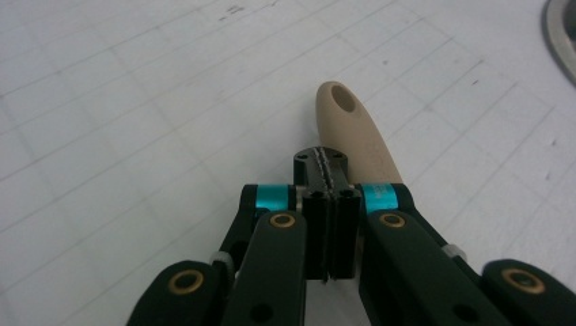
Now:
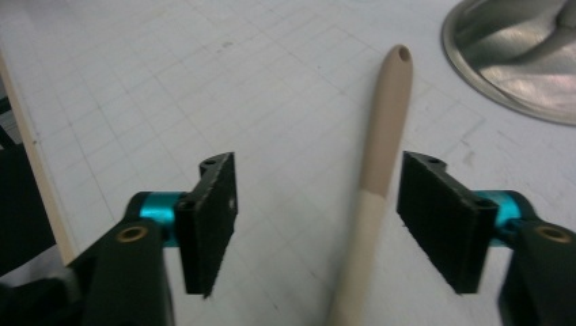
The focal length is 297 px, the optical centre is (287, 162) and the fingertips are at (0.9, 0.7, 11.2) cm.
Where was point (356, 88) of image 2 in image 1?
[450, 103]
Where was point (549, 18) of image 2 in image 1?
out of view
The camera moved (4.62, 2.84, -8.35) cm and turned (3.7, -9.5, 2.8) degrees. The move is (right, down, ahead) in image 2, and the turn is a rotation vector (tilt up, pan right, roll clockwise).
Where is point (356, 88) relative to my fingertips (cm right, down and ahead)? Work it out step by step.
Same point in image 1: (450, 103)
Lens distortion: small
Without the rotation = (450, 103) rotated by (-3.7, 9.5, -2.8) degrees = (515, 107)
Disparity in x = 515 − 356 = 159 px
Pixels from centre = 515 − 287 = 228 px
Depth = (focal length × move right − pixels from centre × move ahead) / disparity = (297 × 4.62 − 228 × (-8.35)) / 159 = (1372.14 − (-1903.8)) / 159 = 3275.94 / 159 = 20.6 cm
Right of the camera = (x − centre x) × depth / focal length = (356 − 287) × 20.6 / 297 = 4.8 cm
Down from the camera = (y − centre y) × depth / focal length = (88 − 162) × 20.6 / 297 = -5.1 cm
Offset = (right, down, depth) − fingertips = (4.8, -5.1, 20.6) − (0.9, 0.7, 11.2) = (3.9, -5.8, 9.4) cm
Between the fingers? no
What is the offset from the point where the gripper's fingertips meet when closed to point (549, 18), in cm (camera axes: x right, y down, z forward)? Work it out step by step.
Same point in image 1: out of view, so can't triangulate
Depth by eye ≈ 21.0 cm
Right of the camera ≈ 18.7 cm
Down from the camera ≈ -10.3 cm
Offset = (right, down, depth) − fingertips = (18.7, -10.3, 21.0) − (0.9, 0.7, 11.2) = (17.8, -11.0, 9.8) cm
Between the fingers? no
